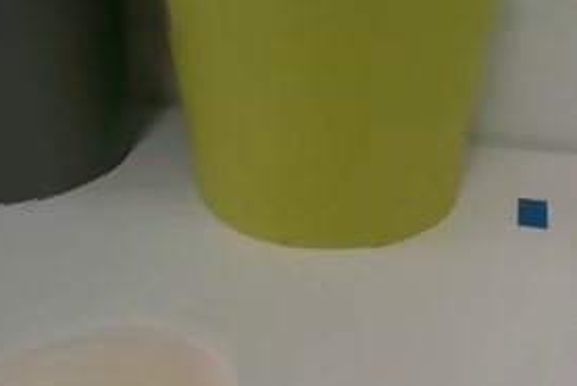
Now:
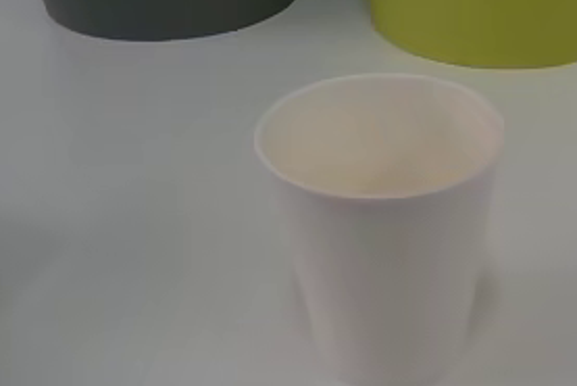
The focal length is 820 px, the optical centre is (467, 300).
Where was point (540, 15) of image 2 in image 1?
[364, 198]
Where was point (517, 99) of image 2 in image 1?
[337, 284]
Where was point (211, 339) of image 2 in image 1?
out of view
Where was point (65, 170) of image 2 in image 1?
out of view
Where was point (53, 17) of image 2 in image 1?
out of view
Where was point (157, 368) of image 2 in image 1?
out of view
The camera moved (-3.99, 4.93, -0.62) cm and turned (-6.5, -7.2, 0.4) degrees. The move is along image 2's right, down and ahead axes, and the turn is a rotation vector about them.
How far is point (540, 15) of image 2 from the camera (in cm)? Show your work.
Match in image 1: (364, 198)
Lens distortion: small
With the camera's turn undone = (364, 198) rotated by (6.5, 7.2, -0.4) degrees = (466, 103)
Parallax in y = 103 − 15 = 88 px
Pixels from centre = 103 − 300 = -197 px
Depth = (focal length × move down − pixels from centre × move ahead) ÷ parallax = (820 × 4.93 − (-197) × (-0.62)) ÷ 88 = (4042.6 − 122.14) ÷ 88 = 3920.46 ÷ 88 = 44.6 cm
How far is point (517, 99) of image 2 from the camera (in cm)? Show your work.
Match in image 1: (337, 284)
Lens distortion: small
With the camera's turn undone = (337, 284) rotated by (6.5, 7.2, -0.4) degrees = (440, 192)
Parallax in y = 192 − 99 = 93 px
Pixels from centre = 192 − 300 = -108 px
Depth = (focal length × move down − pixels from centre × move ahead) ÷ parallax = (820 × 4.93 − (-108) × (-0.62)) ÷ 93 = (4042.6 − 66.96) ÷ 93 = 3975.64 ÷ 93 = 42.7 cm
